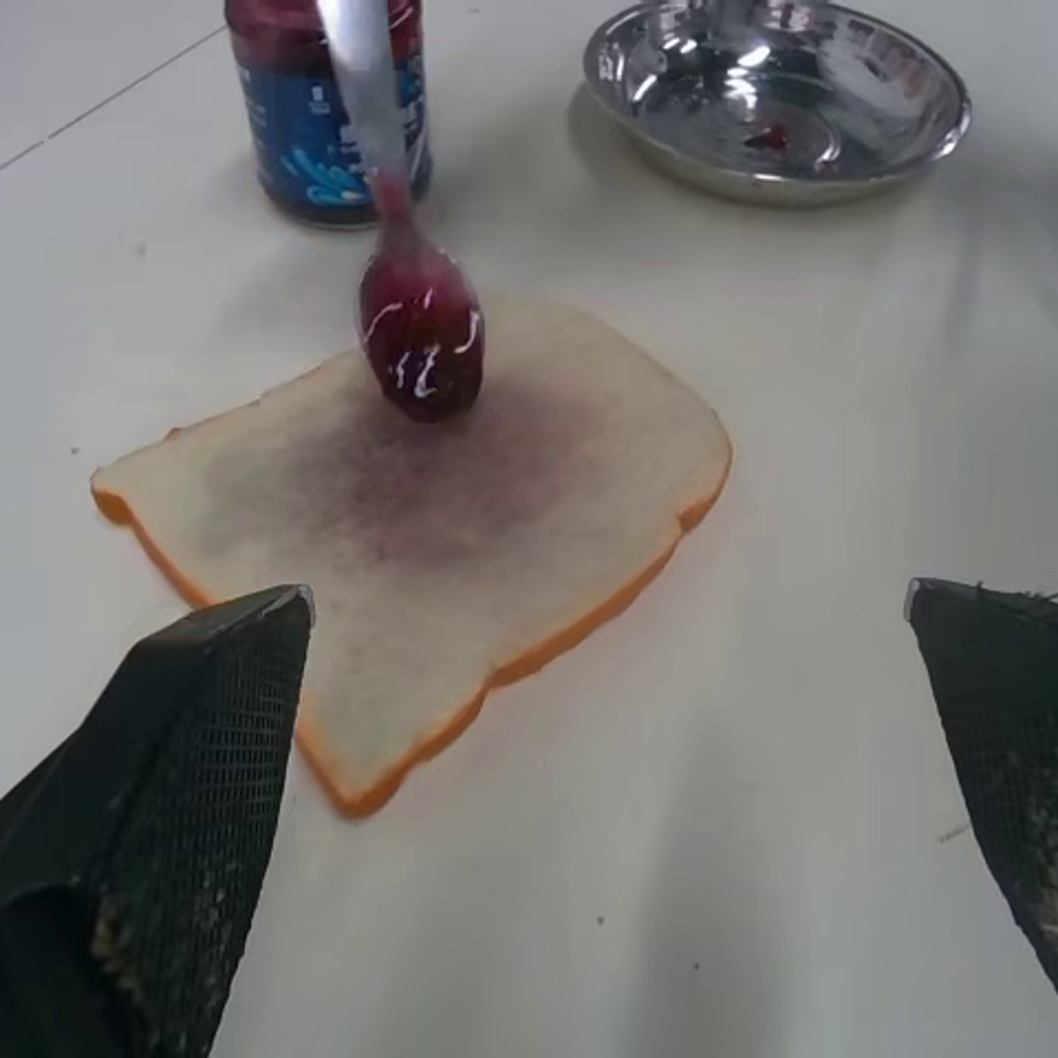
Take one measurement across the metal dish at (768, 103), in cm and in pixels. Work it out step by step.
Physical size ≈ 12.8 cm
Edge pixels: (596, 103), (970, 103)
Apparent size = 970 - 596 = 374 px
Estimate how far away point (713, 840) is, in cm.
16.6
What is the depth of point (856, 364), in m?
0.25
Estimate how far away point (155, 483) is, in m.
0.21
